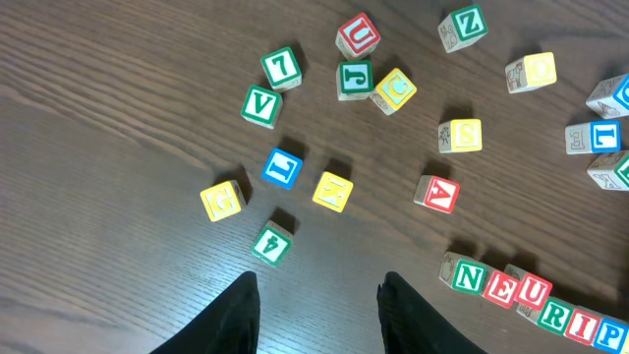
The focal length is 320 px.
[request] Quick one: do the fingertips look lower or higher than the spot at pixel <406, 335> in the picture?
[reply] higher
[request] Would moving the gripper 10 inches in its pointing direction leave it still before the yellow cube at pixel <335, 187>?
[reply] no
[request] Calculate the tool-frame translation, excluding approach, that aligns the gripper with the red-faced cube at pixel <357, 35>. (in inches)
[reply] 1.5 inches to the right, then 2.4 inches up
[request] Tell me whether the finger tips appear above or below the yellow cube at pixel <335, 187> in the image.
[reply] below
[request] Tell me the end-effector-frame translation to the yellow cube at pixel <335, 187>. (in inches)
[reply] 0.7 inches to the right, then 2.7 inches down, then 7.6 inches forward
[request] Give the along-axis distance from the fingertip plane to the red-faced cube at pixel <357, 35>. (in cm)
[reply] 25.4 centimeters
